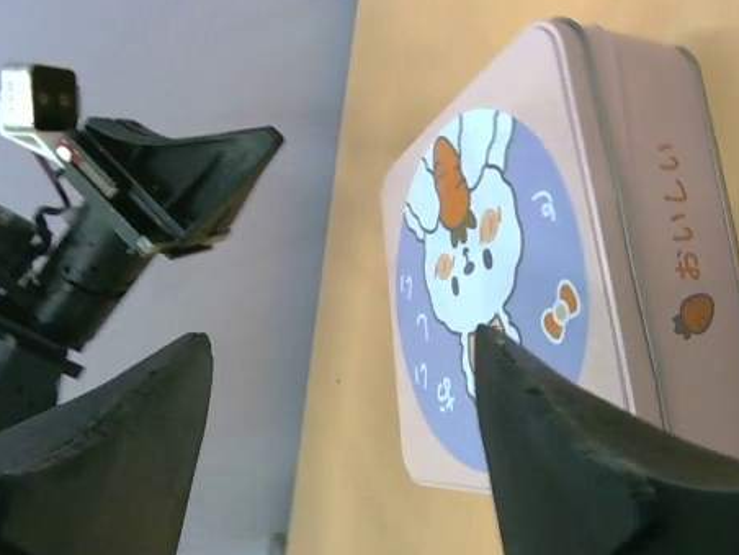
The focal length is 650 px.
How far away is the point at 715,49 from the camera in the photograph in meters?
0.26

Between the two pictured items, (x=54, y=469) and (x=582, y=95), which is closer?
(x=54, y=469)

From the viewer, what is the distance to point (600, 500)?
0.07 meters

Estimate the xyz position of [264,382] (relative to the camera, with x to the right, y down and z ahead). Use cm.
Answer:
(-12.7, 12.5, 77.9)

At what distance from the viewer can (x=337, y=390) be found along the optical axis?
0.67 m

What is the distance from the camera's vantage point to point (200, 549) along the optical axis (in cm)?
83.9

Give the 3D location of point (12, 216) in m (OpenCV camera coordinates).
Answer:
(-0.225, -0.038, 0.400)

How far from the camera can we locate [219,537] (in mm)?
842

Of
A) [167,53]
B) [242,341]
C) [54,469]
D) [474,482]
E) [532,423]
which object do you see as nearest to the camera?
[54,469]

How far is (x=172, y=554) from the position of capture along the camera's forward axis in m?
0.12

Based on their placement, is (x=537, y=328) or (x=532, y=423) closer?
(x=532, y=423)

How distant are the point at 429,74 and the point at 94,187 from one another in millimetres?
261

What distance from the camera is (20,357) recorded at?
0.41 meters

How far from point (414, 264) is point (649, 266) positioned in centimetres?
14.5

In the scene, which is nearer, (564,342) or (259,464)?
(564,342)

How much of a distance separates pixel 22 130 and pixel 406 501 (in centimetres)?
37.4

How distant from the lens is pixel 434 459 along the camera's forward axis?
325mm

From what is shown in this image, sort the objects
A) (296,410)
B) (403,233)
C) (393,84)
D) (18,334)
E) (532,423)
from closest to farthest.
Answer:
1. (532,423)
2. (403,233)
3. (18,334)
4. (393,84)
5. (296,410)

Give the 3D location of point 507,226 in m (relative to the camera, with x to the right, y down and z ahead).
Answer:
(0.057, -0.021, 0.266)

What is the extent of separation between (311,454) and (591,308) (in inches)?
22.12

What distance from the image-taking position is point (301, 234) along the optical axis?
0.73 m

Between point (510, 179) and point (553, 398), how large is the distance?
7.00 inches

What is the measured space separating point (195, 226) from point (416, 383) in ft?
0.53
